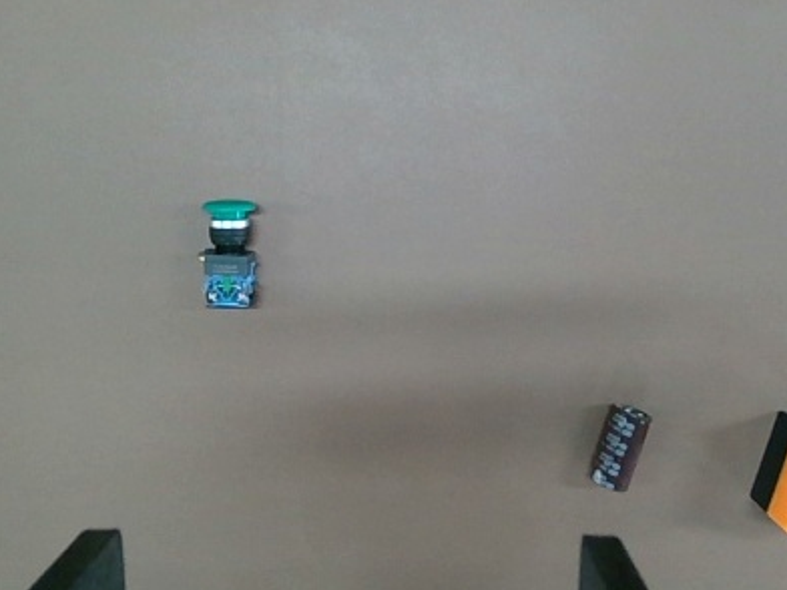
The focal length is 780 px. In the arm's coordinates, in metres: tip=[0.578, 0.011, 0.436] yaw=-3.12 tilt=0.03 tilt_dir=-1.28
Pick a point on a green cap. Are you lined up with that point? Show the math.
Green cap: pixel (229, 209)
Going straight down, the gripper lands at: (395, 297)
Error right in the picture ≈ -0.122 m
Error up in the picture ≈ 0.069 m
Picture right, in the arm's axes = (cos(yaw), sin(yaw)) = (cos(-3.12), sin(-3.12)) = (-1.000, -0.022)
Picture up, in the arm's axes = (-sin(yaw), cos(yaw)) = (0.022, -1.000)
Move = error right · picture right + error up · picture up = -0.122 · (-1.000, -0.022) + 0.069 · (0.022, -1.000) = (0.124, -0.066) m
Target = tip + move = (0.578, 0.011) + (0.124, -0.066) = (0.702, -0.055) m
Length of the move = √(0.124² + (-0.066)²) = 0.140 m
Lined up (within 0.02 m)? 0.140 ≥ 0.02, so no
